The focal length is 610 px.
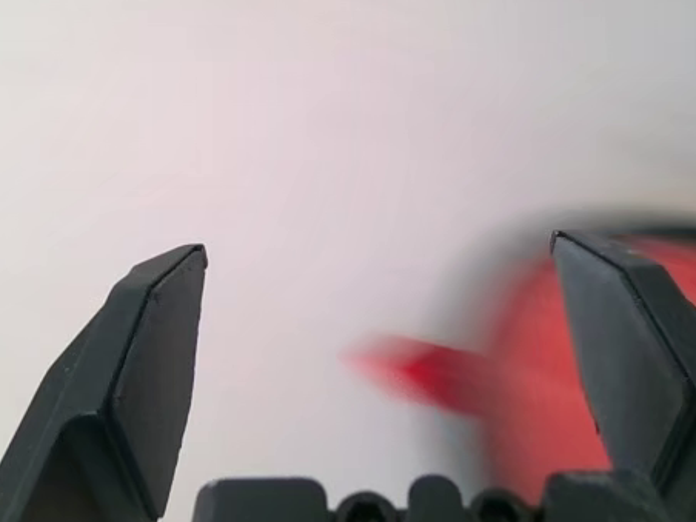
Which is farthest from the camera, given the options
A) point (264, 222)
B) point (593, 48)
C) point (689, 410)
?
point (593, 48)

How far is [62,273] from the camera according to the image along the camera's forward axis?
9.99 inches

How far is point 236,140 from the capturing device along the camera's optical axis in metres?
0.324

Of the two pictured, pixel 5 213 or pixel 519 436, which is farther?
pixel 5 213

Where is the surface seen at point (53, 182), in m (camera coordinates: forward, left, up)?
(0.296, 0.146, 0.039)

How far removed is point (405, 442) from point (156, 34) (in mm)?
337

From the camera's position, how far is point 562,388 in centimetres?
21.6

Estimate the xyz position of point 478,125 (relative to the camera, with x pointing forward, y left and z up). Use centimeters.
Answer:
(33.9, -7.2, 7.6)

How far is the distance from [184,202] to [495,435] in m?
0.174

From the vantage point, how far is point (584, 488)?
0.220 feet

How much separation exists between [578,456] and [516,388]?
2.9 cm

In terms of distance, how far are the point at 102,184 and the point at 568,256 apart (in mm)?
245

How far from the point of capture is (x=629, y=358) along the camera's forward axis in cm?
9.4

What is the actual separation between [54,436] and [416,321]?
0.178 metres

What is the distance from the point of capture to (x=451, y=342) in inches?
9.15

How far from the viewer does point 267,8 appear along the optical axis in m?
0.446

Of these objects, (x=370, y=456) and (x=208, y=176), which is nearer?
(x=370, y=456)

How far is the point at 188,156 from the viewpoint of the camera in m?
0.314

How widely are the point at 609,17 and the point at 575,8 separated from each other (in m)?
0.026

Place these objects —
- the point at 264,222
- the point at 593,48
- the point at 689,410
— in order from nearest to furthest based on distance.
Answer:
the point at 689,410
the point at 264,222
the point at 593,48

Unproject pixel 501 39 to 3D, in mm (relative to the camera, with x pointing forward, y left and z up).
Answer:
(414, -105, 153)

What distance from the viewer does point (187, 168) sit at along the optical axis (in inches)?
12.08

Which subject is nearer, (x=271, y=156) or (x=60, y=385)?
(x=60, y=385)
